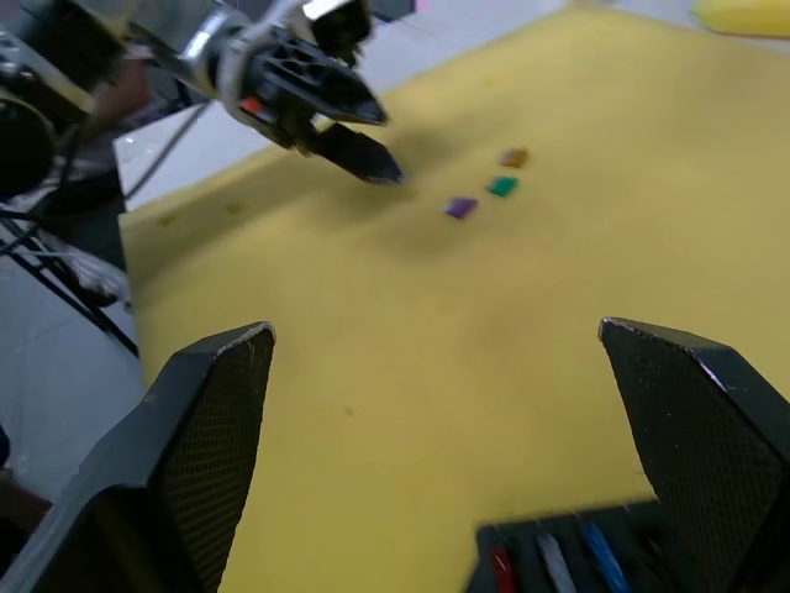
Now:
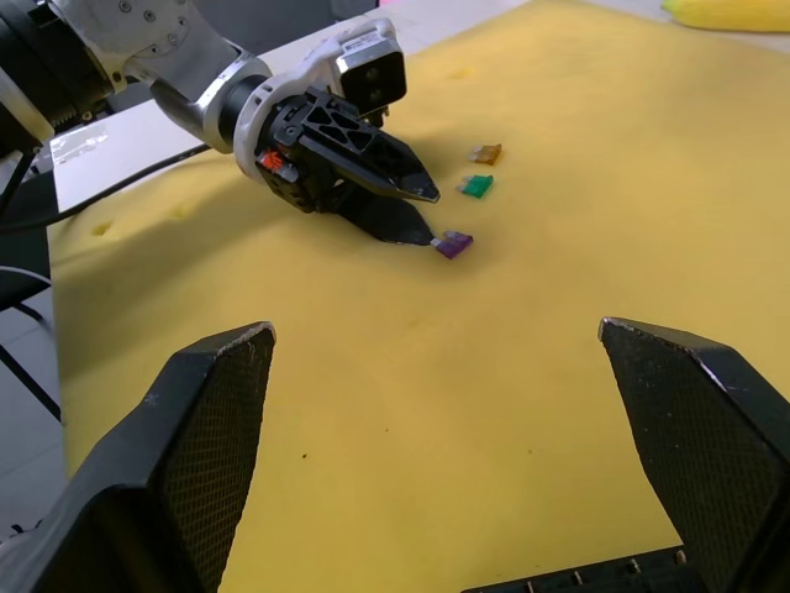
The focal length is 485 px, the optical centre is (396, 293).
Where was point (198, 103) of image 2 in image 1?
moved
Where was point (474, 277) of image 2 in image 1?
[497, 268]
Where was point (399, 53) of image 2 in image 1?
moved
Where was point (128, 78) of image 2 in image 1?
moved
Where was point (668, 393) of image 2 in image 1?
on the gripper
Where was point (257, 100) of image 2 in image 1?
moved
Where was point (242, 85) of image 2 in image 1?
moved
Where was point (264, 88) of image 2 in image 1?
moved
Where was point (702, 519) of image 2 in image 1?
on the gripper
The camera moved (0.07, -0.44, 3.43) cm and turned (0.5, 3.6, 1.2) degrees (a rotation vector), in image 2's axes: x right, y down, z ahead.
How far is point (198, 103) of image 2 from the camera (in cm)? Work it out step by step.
Match in image 1: it moved, so can't triangulate
Depth by eye: about 28.5 cm
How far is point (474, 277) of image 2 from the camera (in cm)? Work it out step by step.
Match in image 1: (497, 268)
Lens distortion: small
Without the rotation = (497, 268) rotated by (-0.5, -3.6, -1.2) degrees = (465, 271)
Shift in x = 465 - 474 = -9 px, too small to triangulate
Depth by eye: about 24.9 cm
